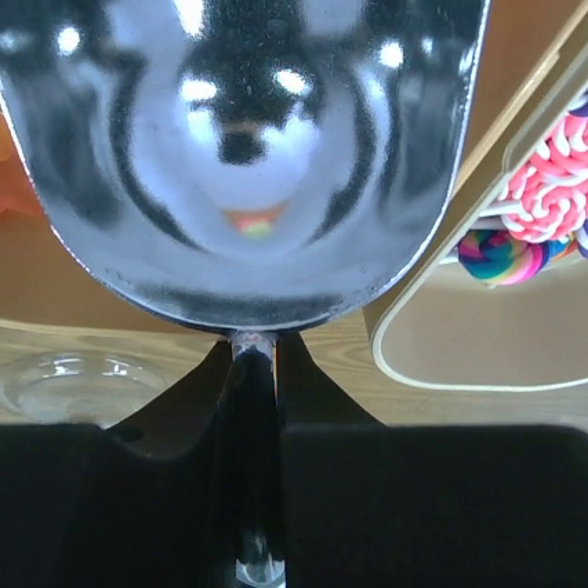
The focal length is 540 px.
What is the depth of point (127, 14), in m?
0.061
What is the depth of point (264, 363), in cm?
10.8
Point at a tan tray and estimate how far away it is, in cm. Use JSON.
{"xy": [580, 325], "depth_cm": 17.6}
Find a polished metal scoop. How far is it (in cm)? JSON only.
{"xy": [236, 101], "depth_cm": 6.8}
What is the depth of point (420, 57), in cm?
6.7
